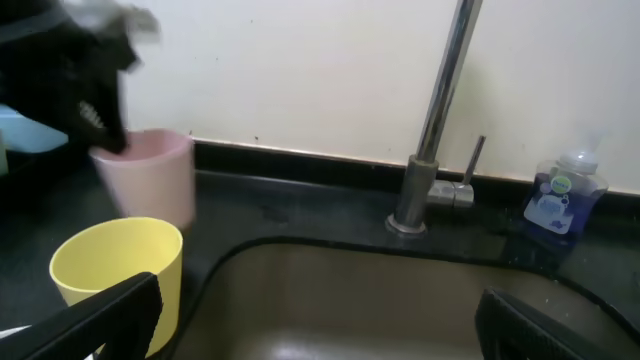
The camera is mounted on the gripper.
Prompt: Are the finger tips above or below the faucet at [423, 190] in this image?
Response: below

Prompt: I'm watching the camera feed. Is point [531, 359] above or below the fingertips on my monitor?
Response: below

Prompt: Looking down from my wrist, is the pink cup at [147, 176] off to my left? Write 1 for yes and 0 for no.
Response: 1

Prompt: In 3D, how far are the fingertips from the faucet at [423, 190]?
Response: 32.9 cm

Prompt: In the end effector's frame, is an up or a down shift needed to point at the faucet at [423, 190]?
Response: down

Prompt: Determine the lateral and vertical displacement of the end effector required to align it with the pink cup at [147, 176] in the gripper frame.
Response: left by 14.5 cm and down by 4.9 cm

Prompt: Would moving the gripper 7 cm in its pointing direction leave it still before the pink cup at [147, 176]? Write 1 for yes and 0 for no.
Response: 1

